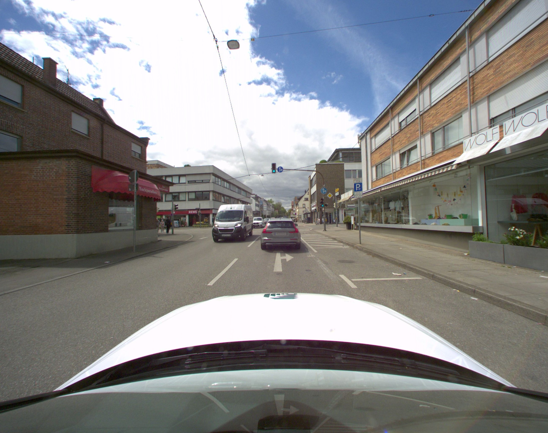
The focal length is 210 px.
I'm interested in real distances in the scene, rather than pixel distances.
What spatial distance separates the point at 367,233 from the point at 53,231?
16514 mm

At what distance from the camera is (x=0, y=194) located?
27.2ft

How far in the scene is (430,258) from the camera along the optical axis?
636 cm

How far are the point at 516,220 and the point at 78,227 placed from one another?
1569cm

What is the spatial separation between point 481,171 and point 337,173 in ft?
102

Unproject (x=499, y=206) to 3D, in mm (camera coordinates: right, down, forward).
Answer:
(7083, -269, 6549)

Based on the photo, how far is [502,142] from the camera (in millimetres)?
5349

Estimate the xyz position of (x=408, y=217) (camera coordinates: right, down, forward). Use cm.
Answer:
(734, 12, 1150)

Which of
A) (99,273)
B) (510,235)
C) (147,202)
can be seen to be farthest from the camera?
(147,202)

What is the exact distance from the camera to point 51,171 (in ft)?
26.9

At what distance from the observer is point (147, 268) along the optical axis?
6.44 m

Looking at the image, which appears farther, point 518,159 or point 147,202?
point 147,202

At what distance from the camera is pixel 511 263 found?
5.30 metres

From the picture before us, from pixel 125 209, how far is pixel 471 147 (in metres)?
20.3

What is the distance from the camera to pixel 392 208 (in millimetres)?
13362

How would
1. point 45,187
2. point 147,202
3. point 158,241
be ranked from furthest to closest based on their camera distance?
point 158,241 → point 147,202 → point 45,187

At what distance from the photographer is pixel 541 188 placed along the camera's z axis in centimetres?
653

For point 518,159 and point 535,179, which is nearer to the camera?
point 518,159

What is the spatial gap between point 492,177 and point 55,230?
15722mm

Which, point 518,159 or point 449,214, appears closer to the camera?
point 518,159

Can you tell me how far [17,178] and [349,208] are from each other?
132 ft

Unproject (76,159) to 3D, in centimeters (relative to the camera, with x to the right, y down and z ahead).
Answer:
(-808, -221, 822)

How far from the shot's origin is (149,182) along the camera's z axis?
1149cm
